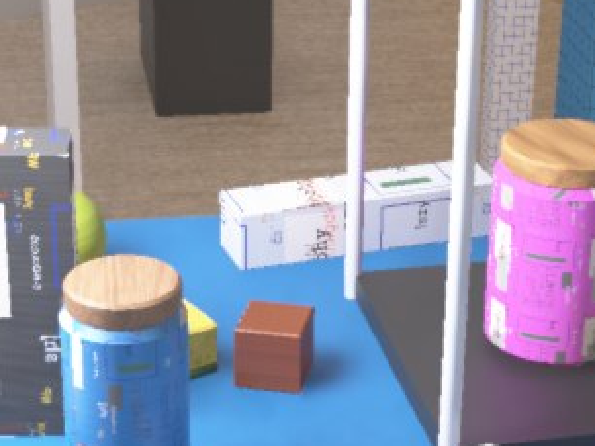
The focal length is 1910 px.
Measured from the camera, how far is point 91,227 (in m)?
1.246

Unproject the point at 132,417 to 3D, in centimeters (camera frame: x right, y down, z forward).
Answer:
(-8.4, 9.9, 97.3)

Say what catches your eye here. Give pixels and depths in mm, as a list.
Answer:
- jar [126,396]: 968 mm
- block [274,347]: 1141 mm

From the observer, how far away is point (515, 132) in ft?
3.748

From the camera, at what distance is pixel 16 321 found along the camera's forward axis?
1073mm

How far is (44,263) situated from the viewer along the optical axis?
1059mm

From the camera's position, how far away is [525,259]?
1.123 metres

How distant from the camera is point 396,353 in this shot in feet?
3.831

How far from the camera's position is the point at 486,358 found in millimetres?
1159

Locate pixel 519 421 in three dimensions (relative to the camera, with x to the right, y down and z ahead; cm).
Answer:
(12.8, 11.4, 109.1)

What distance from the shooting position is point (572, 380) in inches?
44.72
